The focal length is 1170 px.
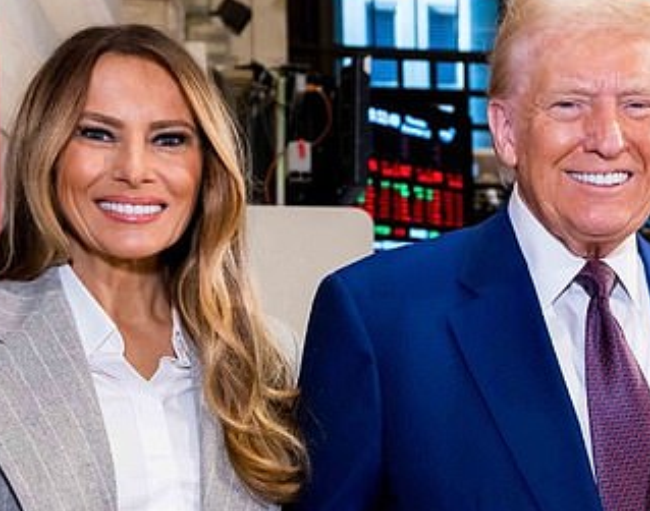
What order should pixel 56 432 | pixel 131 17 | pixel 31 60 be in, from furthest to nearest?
1. pixel 131 17
2. pixel 31 60
3. pixel 56 432

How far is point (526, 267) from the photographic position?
1546 millimetres

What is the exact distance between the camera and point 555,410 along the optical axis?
1.43 meters

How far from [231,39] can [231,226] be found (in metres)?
11.5

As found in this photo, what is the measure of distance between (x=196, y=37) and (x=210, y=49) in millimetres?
193

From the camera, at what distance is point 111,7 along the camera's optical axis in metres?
5.92

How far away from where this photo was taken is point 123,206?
1.52m

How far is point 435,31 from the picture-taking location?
23.3 metres

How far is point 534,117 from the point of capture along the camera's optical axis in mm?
1486

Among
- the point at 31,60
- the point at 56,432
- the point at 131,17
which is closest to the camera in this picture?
the point at 56,432

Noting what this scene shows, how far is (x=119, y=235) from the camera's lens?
59.7 inches

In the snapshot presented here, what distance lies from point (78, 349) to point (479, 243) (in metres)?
0.55

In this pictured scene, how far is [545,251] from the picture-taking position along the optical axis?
1.54 m

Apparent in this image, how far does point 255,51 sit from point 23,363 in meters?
12.1

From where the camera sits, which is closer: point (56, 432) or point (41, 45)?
point (56, 432)

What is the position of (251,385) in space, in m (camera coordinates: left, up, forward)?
(0.10, -0.17, 1.55)

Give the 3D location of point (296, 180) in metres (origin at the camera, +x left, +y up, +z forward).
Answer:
(0.17, 0.45, 7.02)

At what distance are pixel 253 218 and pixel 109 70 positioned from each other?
2.28m

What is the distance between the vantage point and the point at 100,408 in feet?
4.88

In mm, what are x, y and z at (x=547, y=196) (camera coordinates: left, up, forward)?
(-282, 74, 1495)

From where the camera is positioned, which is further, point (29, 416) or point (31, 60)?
point (31, 60)

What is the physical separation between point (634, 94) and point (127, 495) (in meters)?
0.80
